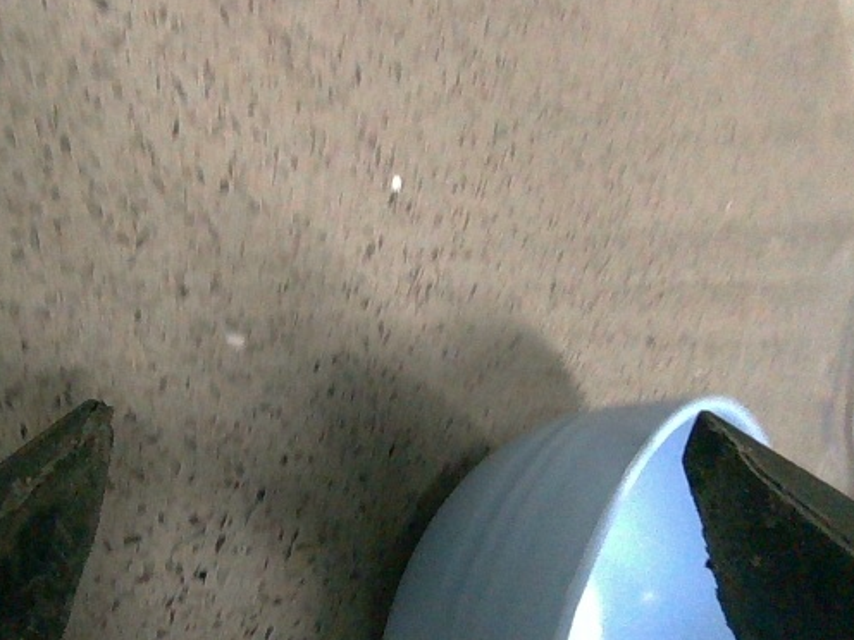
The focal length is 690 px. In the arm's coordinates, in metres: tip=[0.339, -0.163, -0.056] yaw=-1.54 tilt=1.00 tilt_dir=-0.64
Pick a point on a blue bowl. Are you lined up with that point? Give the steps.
Blue bowl: pixel (556, 589)
Going straight down, the gripper lands at: (240, 430)
Gap right in the image ≈ 0.024 m
Gap up in the image ≈ -0.023 m
Image right, in the arm's axes = (cos(yaw), sin(yaw)) = (cos(-1.54), sin(-1.54)) = (0.031, -1.000)
Image up, in the arm's axes = (-sin(yaw), cos(yaw)) = (1.000, 0.031)
Move = gap right × image right + gap up × image up = 0.024 × (0.031, -1.000) + (-0.023) × (1.000, 0.031) = (-0.022, -0.025) m
Target = tip + move = (0.339, -0.163) + (-0.022, -0.025) = (0.317, -0.188) m
Length of the move = √((-0.022)² + (-0.025)²) = 0.033 m
Lined up (within 0.02 m)? 0.033 ≥ 0.02, so no
